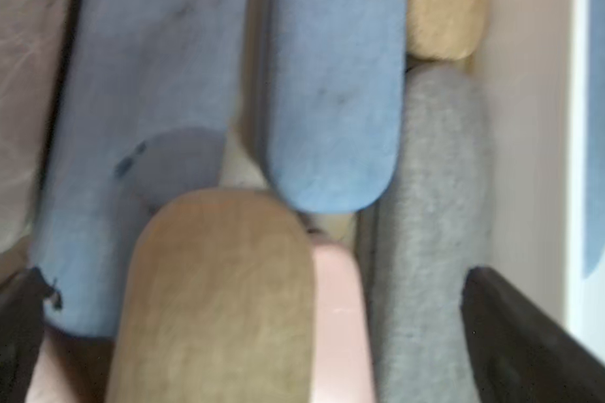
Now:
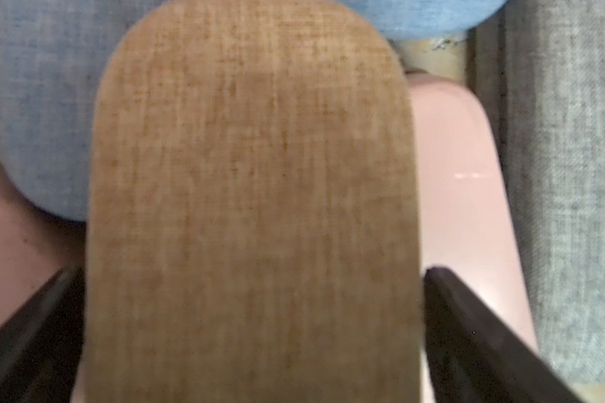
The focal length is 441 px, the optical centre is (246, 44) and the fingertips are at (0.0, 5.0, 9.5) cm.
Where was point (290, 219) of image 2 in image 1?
[246, 348]
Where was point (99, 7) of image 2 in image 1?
[126, 187]
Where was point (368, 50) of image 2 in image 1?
[296, 242]
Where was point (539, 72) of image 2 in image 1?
[395, 242]
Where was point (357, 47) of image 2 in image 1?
[291, 240]
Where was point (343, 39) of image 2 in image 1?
[285, 234]
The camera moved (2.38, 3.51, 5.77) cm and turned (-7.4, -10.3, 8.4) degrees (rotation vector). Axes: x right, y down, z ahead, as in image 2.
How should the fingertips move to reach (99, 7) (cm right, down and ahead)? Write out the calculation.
In image 1: (126, 187)
Lens distortion: small
Corrected for the turn = (126, 187) rotated by (7.4, 10.3, -8.4) degrees = (227, 133)
Parallax in x = 227 - 99 = 128 px
Pixels from centre = 227 - 246 = -19 px
Depth = (focal length * move right - pixels from centre * move ahead) / parallax = (441 * 2.38 - (-19) * 5.77) / 128 = (1049.58 - (-109.63)) / 128 = 1159.21 / 128 = 9.1 cm
Right of the camera = (x - centre x) * depth / focal length = (99 - 246) * 9.1 / 441 = -3.0 cm
Down from the camera = (y - centre y) * depth / focal length = (7 - 44) * 9.1 / 441 = -0.8 cm
From the fingertips = (right, down, depth) - fingertips = (-3.0, -0.8, 9.1) - (0.0, 5.0, 9.5) = (-3.0, -5.8, -0.4) cm
Is that point where the fingertips would close? no
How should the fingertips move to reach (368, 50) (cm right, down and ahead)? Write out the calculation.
In image 1: (296, 242)
Lens distortion: small, but non-square pixels can throw off triangulation
Depth by eye ~ 7.6 cm
Right of the camera = (x - centre x) * depth / focal length = (368 - 246) * 7.6 / 441 = 2.1 cm
Down from the camera = (y - centre y) * depth / focal length = (50 - 44) * 7.6 / 441 = 0.1 cm
From the fingertips = (right, down, depth) - fingertips = (2.1, 0.1, 7.6) - (0.0, 5.0, 9.5) = (2.1, -4.9, -1.9) cm
Is that point where the fingertips would close? no
